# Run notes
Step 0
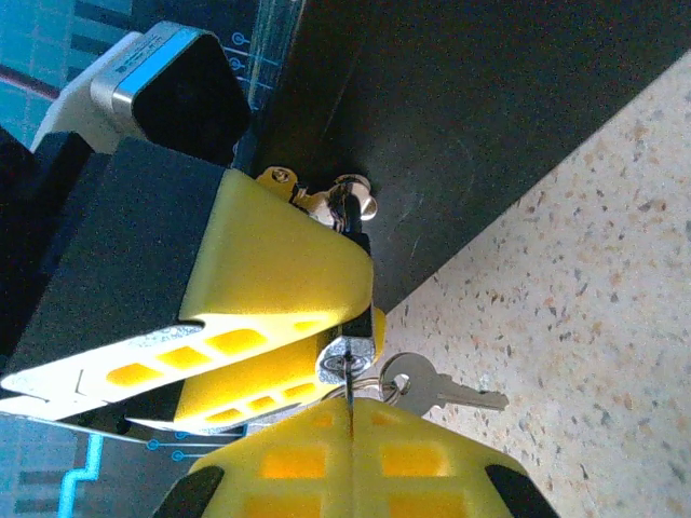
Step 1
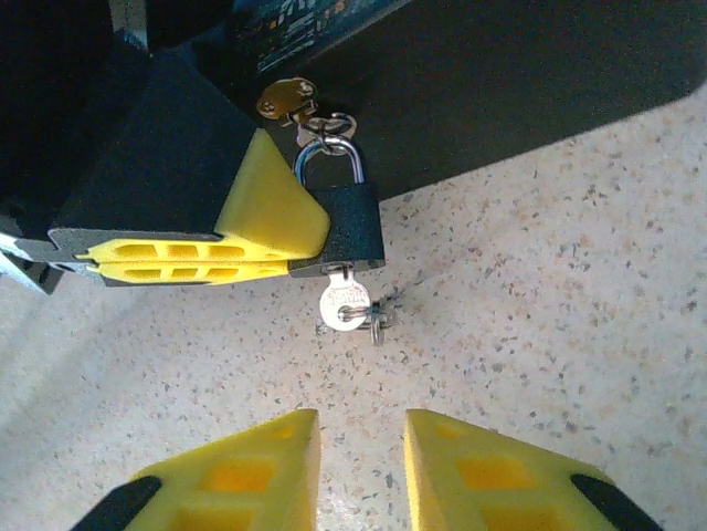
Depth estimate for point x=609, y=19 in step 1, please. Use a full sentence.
The estimated depth of point x=609, y=19 in step 1 from the camera is 11.5 centimetres.
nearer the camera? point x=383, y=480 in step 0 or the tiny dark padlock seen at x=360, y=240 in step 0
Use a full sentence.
Between point x=383, y=480 in step 0 and the tiny dark padlock seen at x=360, y=240 in step 0, the one closer to the camera is point x=383, y=480 in step 0.
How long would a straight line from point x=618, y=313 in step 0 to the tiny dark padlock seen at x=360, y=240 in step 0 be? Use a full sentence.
distance from point x=618, y=313 in step 0 to the tiny dark padlock seen at x=360, y=240 in step 0 is roughly 6.5 centimetres
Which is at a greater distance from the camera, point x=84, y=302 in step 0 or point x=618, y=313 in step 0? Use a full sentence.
Between point x=84, y=302 in step 0 and point x=618, y=313 in step 0, the object deeper in the scene is point x=618, y=313 in step 0.
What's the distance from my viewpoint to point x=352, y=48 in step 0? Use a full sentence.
The scene depth at point x=352, y=48 in step 0 is 8.9 centimetres.
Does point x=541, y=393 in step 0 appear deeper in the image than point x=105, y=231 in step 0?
yes
